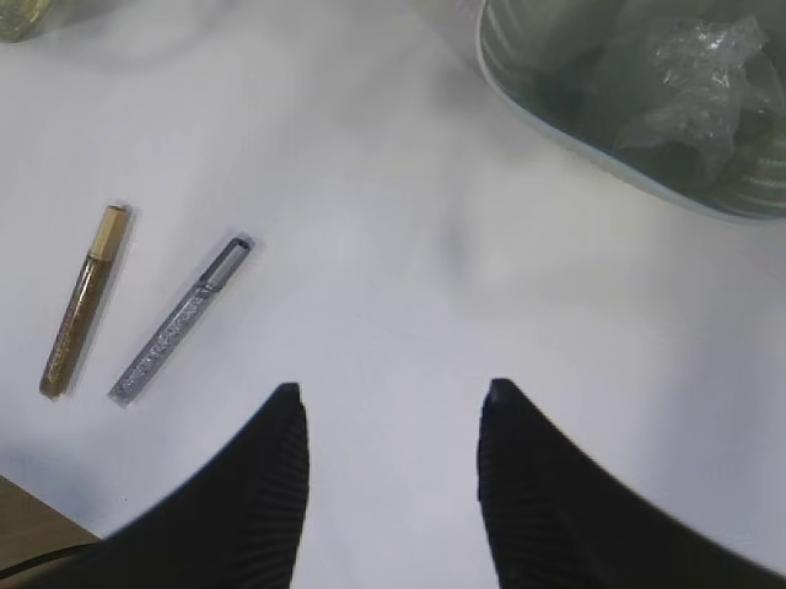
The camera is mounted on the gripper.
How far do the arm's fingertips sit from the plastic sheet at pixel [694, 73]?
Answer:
22.4 cm in a straight line.
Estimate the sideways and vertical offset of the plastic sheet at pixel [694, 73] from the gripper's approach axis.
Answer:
You'd move 13.6 cm to the right and 4.3 cm up.
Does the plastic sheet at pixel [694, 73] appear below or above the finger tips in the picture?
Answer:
In the picture, the plastic sheet at pixel [694, 73] is above the finger tips.
